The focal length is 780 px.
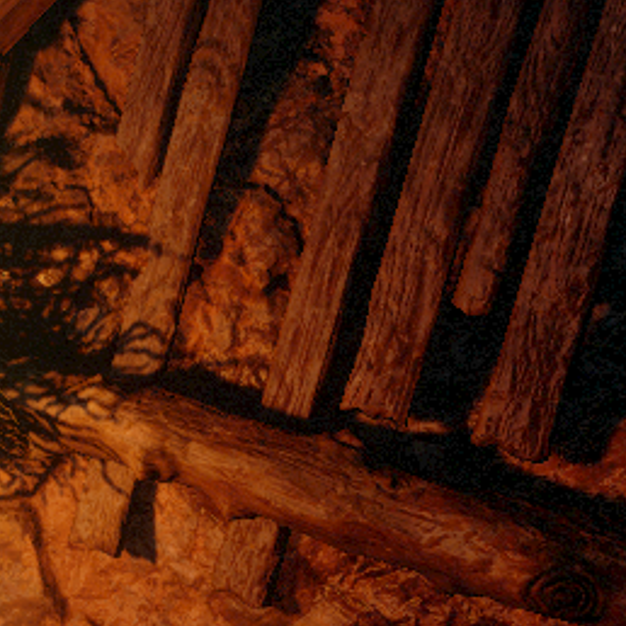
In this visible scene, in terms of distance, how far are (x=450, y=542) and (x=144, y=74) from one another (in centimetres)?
234

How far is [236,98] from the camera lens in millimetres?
3373

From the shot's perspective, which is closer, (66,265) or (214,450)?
(214,450)

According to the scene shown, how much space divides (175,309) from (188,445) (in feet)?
2.35

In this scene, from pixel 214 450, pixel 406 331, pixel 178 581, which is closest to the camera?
pixel 214 450

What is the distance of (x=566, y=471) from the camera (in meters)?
2.86

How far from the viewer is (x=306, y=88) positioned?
3558mm

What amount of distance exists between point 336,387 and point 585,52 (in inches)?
64.9

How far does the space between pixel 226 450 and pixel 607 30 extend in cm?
189

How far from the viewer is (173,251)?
3296 millimetres

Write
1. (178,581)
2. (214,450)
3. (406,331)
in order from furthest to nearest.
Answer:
(178,581) → (406,331) → (214,450)

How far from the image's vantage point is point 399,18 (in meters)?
3.20

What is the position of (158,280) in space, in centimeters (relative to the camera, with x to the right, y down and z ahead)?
(-66, -12, 329)

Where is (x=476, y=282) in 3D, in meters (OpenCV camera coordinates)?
(0.56, -0.08, 2.93)

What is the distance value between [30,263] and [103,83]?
0.90 m

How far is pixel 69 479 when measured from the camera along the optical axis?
3521mm

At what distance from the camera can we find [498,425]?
2799mm

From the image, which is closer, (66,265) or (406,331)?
(406,331)

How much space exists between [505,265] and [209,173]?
1238 millimetres

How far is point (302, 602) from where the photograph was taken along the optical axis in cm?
297

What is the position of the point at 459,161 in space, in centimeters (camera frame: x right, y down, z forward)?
(50, -51, 304)

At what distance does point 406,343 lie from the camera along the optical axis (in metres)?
2.95
